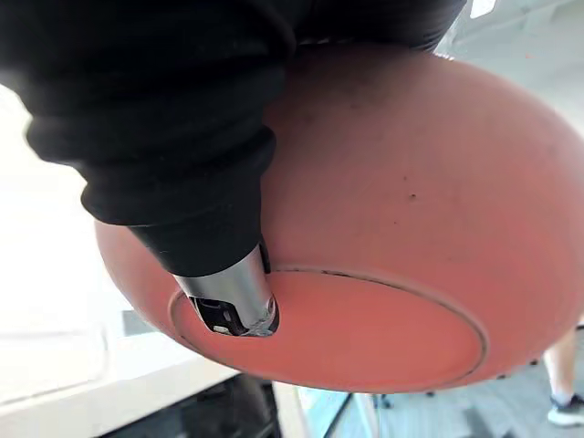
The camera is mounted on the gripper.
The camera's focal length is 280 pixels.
depth check: the point at (440, 319) beyond the point at (409, 130)? Write 1 for yes and 0 for no.
Answer:
1
Could you figure out which of the point at (456, 203) and the point at (507, 369) is farther away? Tell me briefly.
Answer:
the point at (507, 369)
What's the camera depth reading for the point at (454, 154) in centimeters? Tell me briefly.
Answer:
7.8 centimeters.
Is distance camera to the point at (421, 199) smaller than 3.7 centimeters? Write 1 for yes and 0 for no.
Answer:
0
